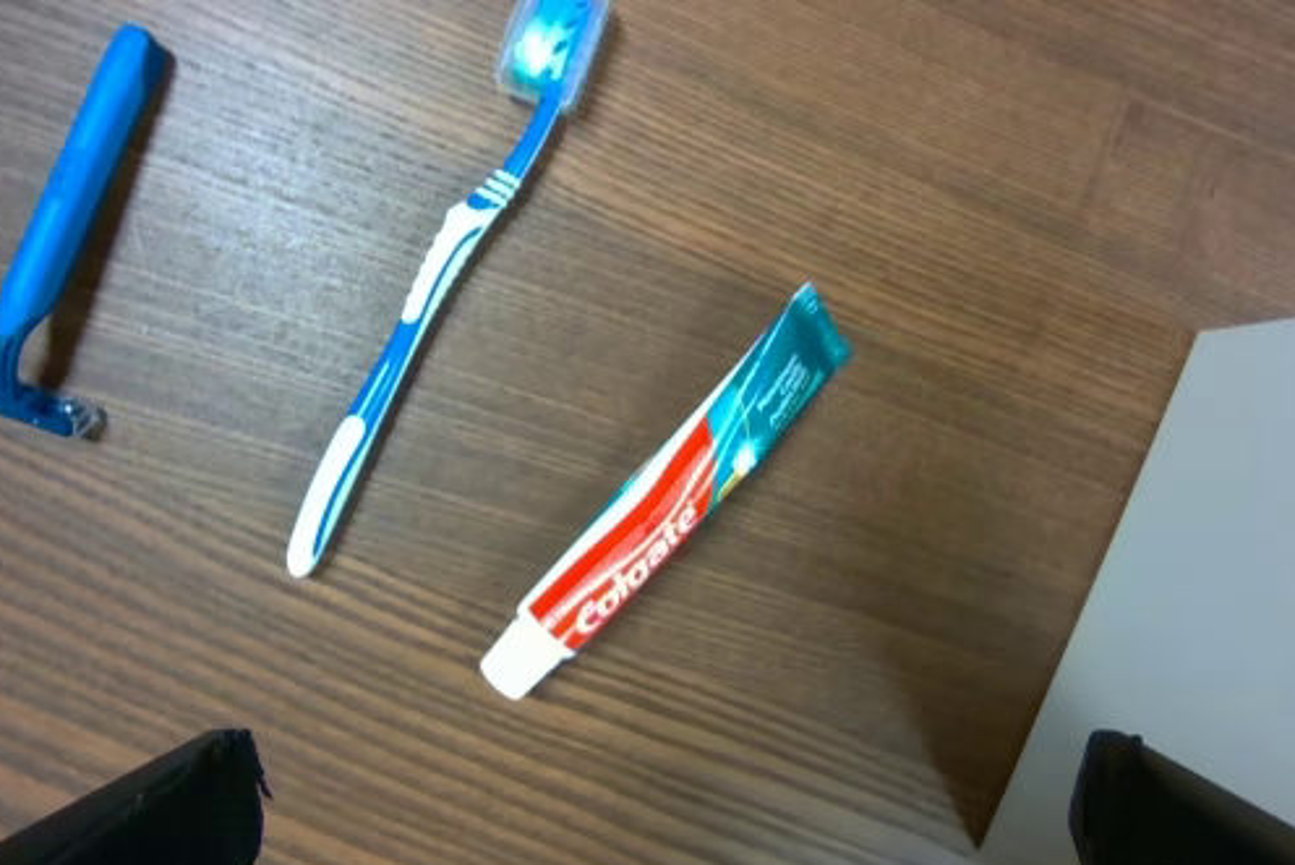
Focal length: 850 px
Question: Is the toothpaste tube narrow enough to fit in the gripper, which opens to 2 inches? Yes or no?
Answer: yes

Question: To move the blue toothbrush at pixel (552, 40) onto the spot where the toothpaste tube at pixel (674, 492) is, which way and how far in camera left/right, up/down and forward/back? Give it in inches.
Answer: 1.3 inches to the right, 4.9 inches down, 0.1 inches forward

